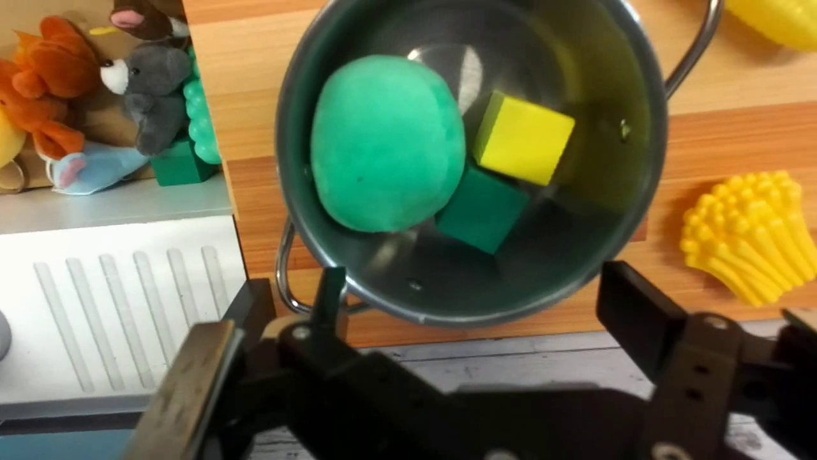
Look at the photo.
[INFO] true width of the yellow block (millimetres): 36
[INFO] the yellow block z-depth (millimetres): 194
